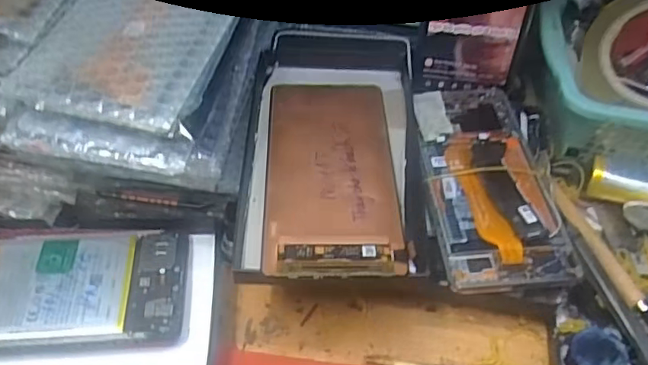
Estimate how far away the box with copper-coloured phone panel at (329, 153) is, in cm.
35.2
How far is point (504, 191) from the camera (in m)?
0.35
